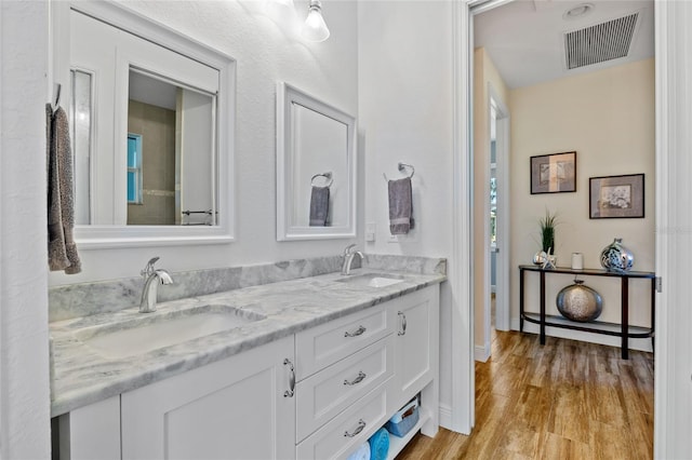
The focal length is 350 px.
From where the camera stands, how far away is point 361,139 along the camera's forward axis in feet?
7.58

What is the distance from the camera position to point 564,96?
11.3 ft

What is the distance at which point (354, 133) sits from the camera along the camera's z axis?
2.23 metres

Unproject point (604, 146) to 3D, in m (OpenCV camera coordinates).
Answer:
(2.43, -0.79, 3.24)

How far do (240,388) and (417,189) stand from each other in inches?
60.3

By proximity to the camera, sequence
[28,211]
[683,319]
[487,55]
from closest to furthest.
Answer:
[28,211], [683,319], [487,55]

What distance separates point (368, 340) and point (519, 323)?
2.92 meters

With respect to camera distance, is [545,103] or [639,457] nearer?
[639,457]

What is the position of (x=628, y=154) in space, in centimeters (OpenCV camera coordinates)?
(256, -68, 313)

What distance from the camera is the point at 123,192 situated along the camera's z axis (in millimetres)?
1190

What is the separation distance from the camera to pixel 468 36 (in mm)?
1920

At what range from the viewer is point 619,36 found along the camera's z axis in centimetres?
271

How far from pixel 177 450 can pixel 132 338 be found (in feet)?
1.38

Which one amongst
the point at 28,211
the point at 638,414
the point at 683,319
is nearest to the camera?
the point at 28,211

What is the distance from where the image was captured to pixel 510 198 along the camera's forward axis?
12.2ft

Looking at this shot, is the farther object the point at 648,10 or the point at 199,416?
the point at 648,10

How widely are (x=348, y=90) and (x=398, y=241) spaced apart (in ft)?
3.37

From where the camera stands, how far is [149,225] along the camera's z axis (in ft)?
4.10

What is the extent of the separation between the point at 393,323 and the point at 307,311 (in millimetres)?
503

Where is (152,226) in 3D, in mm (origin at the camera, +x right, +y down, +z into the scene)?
(-701, -14, 1256)

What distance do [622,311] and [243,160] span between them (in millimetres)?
3298

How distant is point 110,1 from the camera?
114 centimetres

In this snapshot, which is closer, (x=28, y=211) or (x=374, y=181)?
(x=28, y=211)
